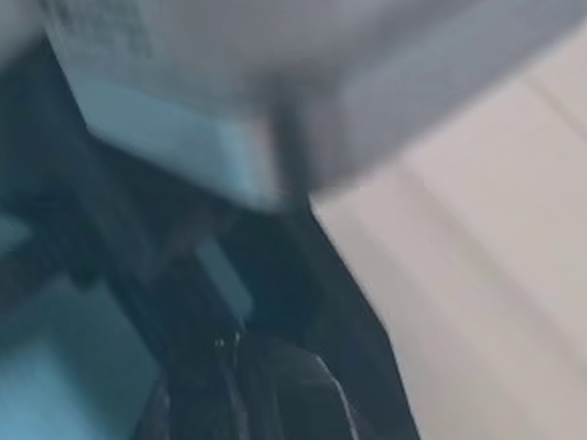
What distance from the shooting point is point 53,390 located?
5.09 inches

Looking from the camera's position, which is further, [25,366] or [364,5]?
[25,366]

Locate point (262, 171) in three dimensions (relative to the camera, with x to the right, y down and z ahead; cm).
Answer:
(-0.3, -0.4, 6.7)

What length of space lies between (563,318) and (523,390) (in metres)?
0.029

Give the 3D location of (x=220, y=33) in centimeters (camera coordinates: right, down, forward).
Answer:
(-0.6, -1.4, 6.1)

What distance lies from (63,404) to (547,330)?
0.124m

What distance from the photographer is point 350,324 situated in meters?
0.121

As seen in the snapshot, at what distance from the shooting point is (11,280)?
12.0 centimetres

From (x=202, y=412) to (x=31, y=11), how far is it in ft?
0.147

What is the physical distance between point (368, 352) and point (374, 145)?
59 millimetres

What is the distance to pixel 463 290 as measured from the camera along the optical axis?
0.659 ft

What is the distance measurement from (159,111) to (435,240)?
147 mm

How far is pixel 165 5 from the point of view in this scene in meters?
0.062

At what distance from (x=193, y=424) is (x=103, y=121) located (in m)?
0.033

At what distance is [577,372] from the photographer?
0.195 meters

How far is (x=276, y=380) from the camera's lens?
0.247ft

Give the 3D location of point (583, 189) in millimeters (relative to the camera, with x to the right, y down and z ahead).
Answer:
(83, -8, 244)

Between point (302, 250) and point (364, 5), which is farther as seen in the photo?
point (302, 250)

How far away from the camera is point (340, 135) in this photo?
0.214 feet

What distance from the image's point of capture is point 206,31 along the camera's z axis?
0.201 ft
